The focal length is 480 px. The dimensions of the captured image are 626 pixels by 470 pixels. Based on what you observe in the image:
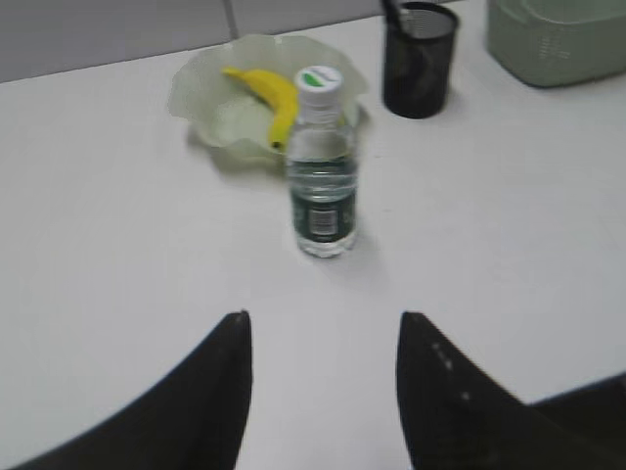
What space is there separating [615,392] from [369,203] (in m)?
0.249

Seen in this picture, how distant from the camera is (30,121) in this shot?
57.3 cm

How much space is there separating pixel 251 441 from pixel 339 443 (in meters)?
0.060

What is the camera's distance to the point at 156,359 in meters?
0.373

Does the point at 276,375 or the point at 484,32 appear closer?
the point at 276,375

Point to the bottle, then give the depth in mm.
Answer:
(320,165), 355 mm

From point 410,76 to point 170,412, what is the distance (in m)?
0.509

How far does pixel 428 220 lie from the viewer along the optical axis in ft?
1.506

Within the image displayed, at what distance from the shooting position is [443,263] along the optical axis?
0.426m

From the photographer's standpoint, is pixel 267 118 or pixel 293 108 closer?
pixel 293 108

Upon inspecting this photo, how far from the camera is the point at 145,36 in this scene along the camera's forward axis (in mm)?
650

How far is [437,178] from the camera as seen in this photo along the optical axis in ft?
1.628

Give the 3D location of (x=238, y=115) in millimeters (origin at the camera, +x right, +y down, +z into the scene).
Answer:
(-90, -120, 572)

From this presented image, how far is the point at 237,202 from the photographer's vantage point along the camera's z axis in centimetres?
48.0

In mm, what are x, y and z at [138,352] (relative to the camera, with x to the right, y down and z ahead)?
(-137, 106, 378)

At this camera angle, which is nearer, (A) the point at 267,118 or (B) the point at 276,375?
(B) the point at 276,375

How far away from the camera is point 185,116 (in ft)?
1.669

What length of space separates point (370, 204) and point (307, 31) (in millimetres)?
348
